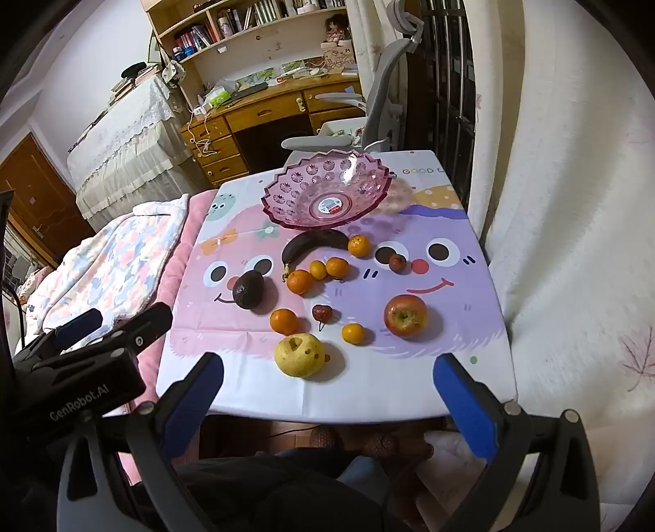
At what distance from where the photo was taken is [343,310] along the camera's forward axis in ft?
1.358

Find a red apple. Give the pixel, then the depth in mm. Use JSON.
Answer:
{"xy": [405, 316], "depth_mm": 338}

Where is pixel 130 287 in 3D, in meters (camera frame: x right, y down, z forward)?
(-0.783, 0.024, 0.762)

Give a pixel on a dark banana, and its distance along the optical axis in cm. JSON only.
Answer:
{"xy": [313, 244], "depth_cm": 48.4}

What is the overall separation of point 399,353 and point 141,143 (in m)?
1.934

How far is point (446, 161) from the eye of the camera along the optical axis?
864 mm

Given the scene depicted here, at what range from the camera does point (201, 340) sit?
43.9cm

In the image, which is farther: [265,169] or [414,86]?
[265,169]

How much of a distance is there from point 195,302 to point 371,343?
0.377 metres

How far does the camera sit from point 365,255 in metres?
0.461

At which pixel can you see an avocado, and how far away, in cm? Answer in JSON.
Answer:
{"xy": [249, 289], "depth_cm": 41.9}

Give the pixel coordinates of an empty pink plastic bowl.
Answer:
[287,217]

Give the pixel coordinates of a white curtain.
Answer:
(573, 246)

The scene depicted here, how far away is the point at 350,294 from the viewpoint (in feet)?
1.400

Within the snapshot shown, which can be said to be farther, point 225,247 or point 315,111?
point 315,111

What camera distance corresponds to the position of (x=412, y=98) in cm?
83.9

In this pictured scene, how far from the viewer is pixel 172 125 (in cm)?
120.5

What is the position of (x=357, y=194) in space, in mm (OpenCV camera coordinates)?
(65, -201, 547)

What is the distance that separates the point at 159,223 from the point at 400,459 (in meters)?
1.389

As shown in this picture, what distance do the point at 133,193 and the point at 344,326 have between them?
2022 millimetres

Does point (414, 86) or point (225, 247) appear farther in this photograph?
point (414, 86)

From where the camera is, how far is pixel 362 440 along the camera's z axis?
80.6 centimetres

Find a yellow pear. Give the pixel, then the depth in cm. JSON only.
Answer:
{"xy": [299, 354], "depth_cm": 33.0}
